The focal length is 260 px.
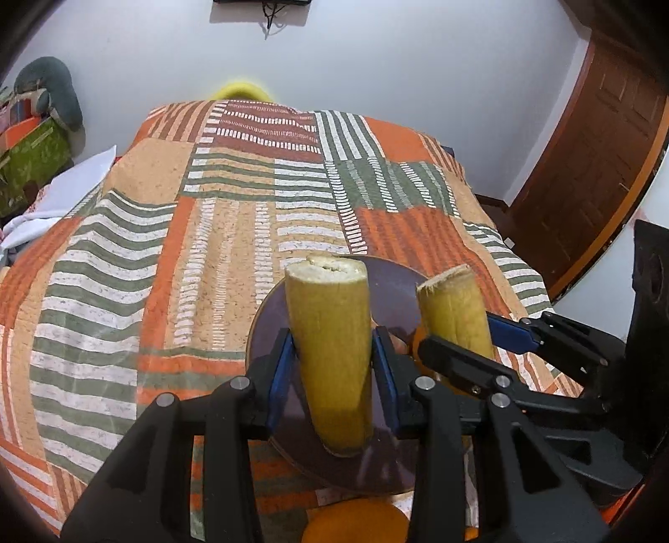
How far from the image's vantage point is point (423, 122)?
122.3 cm

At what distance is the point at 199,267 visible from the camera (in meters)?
0.198

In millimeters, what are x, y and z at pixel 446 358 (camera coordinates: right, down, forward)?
(53, 42, 110)

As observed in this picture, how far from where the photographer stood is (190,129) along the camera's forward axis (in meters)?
0.305

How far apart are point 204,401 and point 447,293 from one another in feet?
0.372

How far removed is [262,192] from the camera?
30.1 cm

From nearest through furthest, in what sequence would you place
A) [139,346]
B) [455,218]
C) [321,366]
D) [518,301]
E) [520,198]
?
[321,366] < [139,346] < [518,301] < [455,218] < [520,198]

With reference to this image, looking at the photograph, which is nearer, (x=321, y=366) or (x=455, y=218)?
(x=321, y=366)

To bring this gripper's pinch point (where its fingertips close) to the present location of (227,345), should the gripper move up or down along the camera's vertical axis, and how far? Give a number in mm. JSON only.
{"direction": "down", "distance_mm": 19}

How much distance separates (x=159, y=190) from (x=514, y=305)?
468mm

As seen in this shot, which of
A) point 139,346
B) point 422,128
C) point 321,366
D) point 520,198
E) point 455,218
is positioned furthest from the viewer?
point 520,198

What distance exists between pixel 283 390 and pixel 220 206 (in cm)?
24.1

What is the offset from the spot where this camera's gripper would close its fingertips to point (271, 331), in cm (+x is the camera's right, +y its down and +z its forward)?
(-4.4, 0.7, 3.7)

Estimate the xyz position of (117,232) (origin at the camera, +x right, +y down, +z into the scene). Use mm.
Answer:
(-217, -37, 185)

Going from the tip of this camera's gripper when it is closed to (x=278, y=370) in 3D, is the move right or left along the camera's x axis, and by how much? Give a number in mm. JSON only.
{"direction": "left", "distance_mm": 20}

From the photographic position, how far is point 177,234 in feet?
0.708

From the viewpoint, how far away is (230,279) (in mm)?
209

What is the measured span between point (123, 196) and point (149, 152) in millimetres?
94

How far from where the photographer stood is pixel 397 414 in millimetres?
67

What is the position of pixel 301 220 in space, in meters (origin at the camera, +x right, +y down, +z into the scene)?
(-0.038, -0.055, 0.283)

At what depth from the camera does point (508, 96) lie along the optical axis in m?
1.090

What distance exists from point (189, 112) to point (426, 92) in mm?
1247

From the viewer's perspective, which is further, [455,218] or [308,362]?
[455,218]

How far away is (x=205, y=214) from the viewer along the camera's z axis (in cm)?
24.9

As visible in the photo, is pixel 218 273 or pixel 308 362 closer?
pixel 308 362

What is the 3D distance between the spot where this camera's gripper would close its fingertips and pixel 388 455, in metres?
0.099

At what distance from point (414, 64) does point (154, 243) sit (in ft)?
4.466
